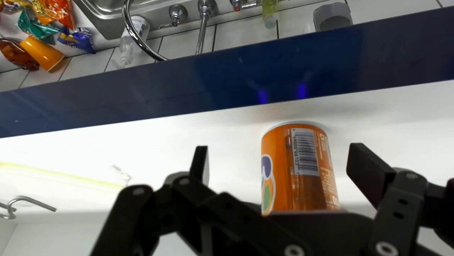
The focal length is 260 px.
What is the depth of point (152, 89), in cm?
24.3
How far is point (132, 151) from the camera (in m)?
0.270
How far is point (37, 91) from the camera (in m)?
0.299
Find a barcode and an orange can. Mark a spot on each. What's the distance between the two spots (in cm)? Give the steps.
Barcode: at (305, 159), depth ~ 19.1 cm
Orange can: at (298, 184), depth ~ 18.1 cm
Offset across the image ~ 1.8 cm
Depth offset = 19.1 - 18.1 = 1.0 cm
Total distance = sqrt(offset across the image**2 + depth offset**2) = sqrt(1.8**2 + 1.0**2) = 2.1 cm
